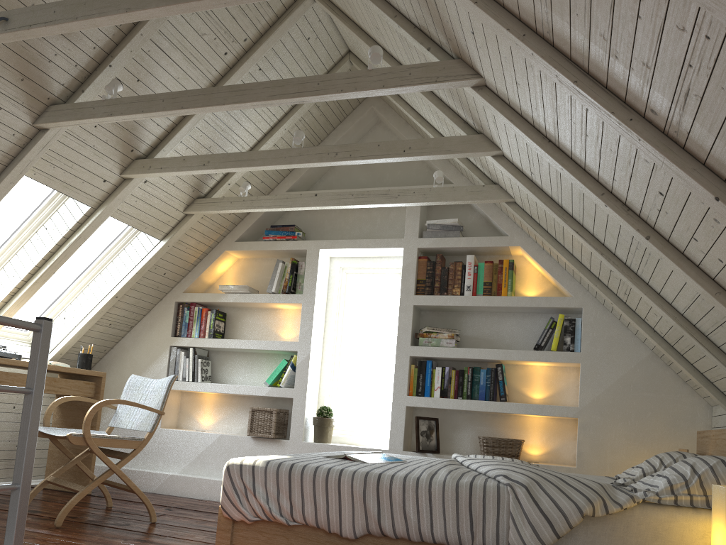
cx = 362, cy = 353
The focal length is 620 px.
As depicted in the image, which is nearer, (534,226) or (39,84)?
(39,84)

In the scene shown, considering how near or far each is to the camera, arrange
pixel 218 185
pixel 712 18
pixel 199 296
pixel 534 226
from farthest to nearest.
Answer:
pixel 199 296 → pixel 218 185 → pixel 534 226 → pixel 712 18

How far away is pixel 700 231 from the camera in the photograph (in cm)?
177

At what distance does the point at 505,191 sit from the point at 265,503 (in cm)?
218

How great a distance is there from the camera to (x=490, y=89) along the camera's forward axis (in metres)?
2.29

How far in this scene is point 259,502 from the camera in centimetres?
215

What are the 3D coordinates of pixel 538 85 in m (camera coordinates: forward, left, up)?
(1.90, -0.53, 0.81)

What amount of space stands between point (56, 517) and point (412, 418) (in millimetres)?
2155

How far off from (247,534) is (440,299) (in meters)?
2.21

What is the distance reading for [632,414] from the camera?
354 centimetres

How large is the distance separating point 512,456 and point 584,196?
1828 mm

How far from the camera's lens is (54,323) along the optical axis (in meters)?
4.35

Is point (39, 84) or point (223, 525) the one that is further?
point (39, 84)

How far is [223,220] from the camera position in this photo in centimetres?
440

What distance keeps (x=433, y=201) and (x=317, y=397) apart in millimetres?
1609

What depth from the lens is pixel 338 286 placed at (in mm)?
4529

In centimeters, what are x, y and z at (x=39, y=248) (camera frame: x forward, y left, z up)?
(363, 189, 62)

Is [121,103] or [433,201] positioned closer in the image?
[121,103]

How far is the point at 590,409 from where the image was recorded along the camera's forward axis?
3616 mm

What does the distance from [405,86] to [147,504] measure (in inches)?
94.0

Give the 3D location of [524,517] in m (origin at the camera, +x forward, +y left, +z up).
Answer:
(1.83, -0.47, -0.48)

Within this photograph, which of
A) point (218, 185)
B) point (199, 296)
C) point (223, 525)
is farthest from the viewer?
point (199, 296)

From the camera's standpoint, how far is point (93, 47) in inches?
112
